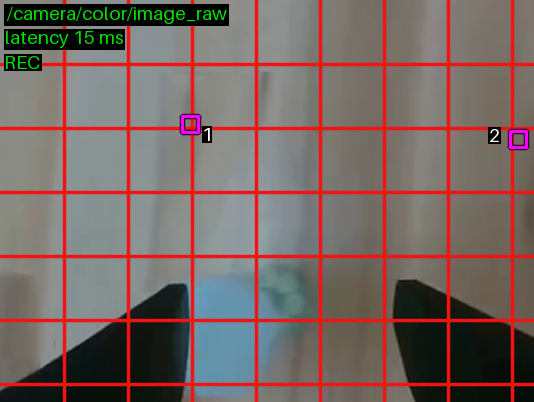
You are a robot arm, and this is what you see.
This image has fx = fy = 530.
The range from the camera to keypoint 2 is 159 millimetres.
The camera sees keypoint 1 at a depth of 185 millimetres.
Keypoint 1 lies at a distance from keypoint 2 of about 105 millimetres.
